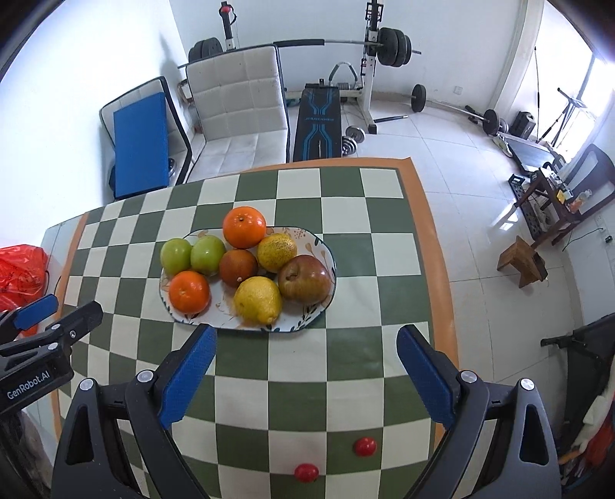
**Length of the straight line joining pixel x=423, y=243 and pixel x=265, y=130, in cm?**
Around 87.9 cm.

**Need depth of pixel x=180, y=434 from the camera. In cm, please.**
Estimated at 25.3 cm.

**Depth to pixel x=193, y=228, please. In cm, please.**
Depth: 39.7 cm.

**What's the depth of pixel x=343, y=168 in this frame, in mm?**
433 mm or so.

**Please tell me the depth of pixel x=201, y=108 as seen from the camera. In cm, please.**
Somewhere near 80.4 cm.

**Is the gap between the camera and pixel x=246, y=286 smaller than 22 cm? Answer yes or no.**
no

